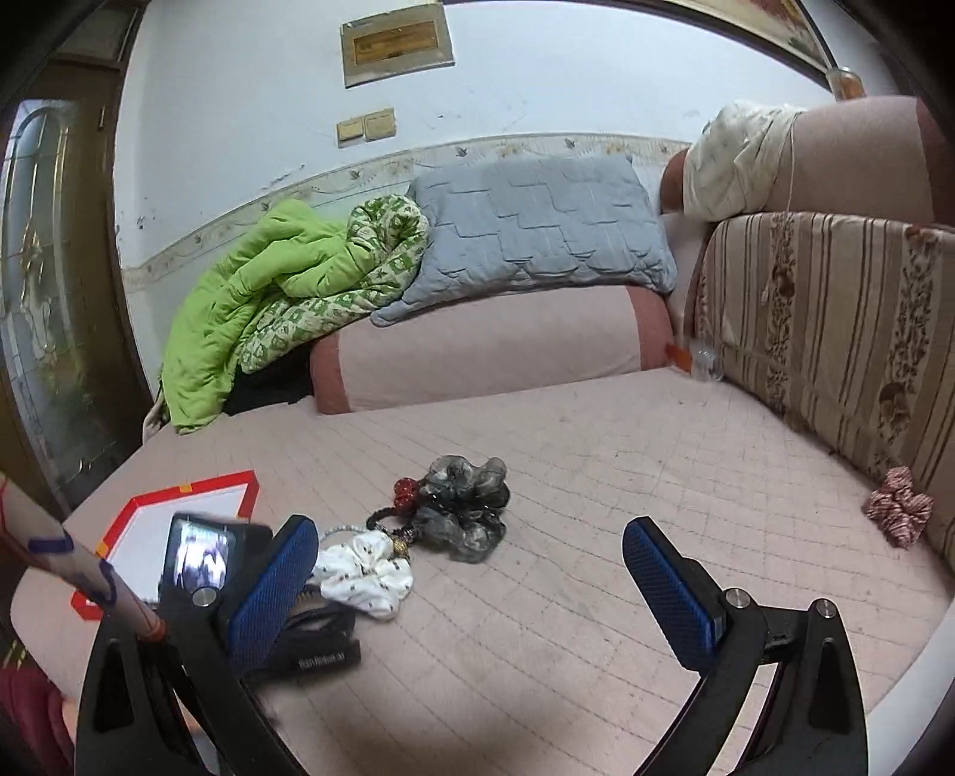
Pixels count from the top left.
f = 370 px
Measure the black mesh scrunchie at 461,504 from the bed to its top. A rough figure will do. Approximately 7 cm.
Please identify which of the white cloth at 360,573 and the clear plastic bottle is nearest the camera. The white cloth.
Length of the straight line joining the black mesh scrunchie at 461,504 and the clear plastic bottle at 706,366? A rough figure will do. Approximately 56 cm.
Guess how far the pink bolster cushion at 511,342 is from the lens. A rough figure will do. Approximately 72 cm.
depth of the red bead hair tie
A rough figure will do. Approximately 41 cm.
